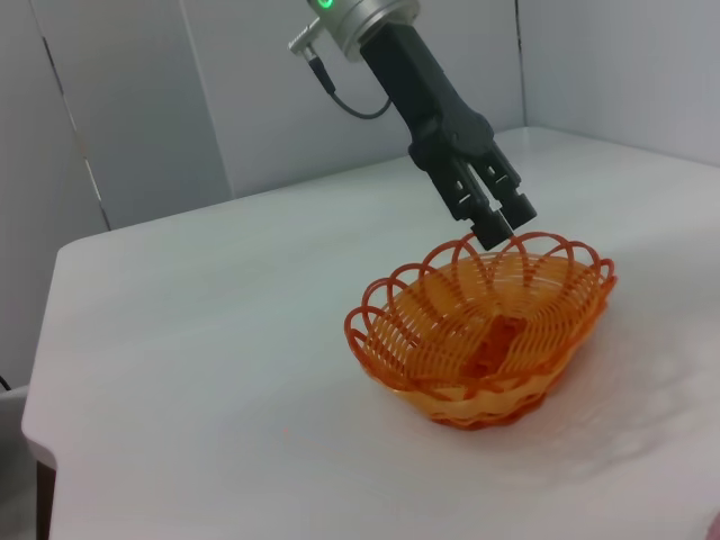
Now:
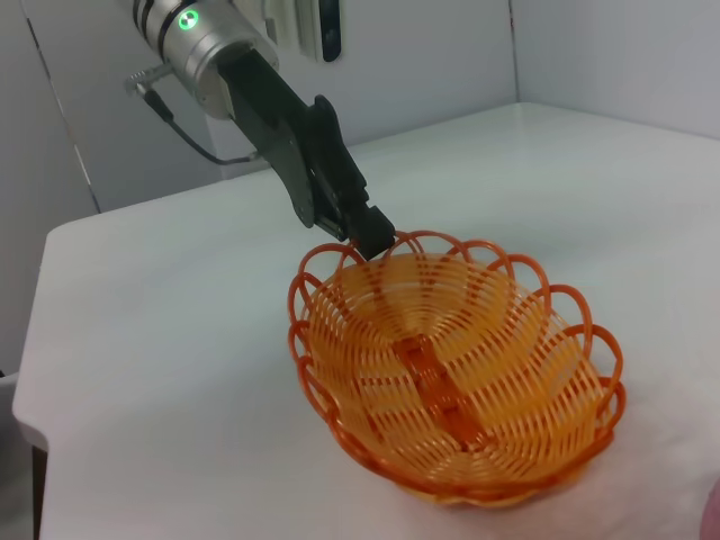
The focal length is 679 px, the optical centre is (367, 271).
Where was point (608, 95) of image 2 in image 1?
[616, 121]
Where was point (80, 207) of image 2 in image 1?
[89, 225]
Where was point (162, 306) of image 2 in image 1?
[171, 325]
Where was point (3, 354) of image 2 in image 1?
[6, 368]
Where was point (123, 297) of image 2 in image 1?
[132, 315]
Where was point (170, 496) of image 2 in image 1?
[178, 518]
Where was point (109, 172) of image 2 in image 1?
[119, 189]
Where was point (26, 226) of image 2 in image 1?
[35, 241]
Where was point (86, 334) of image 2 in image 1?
[95, 352]
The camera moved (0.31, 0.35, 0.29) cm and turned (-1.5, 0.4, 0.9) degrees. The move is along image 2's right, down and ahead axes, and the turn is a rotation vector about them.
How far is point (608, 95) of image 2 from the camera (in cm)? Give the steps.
Same point in image 1: (616, 121)
Lens distortion: small
With the camera's turn undone = (616, 121) rotated by (1.5, -0.4, -0.9) degrees = (610, 99)
Disparity in y = 99 - 95 = 4 px, too small to triangulate
Estimated depth ≈ 72.5 cm
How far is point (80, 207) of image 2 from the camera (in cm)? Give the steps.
Same point in image 1: (89, 225)
Lens distortion: small
With the camera's turn undone = (89, 225) rotated by (1.5, -0.4, -0.9) degrees = (82, 211)
Disparity in y = 211 - 207 = 4 px, too small to triangulate
Estimated depth ≈ 110.7 cm
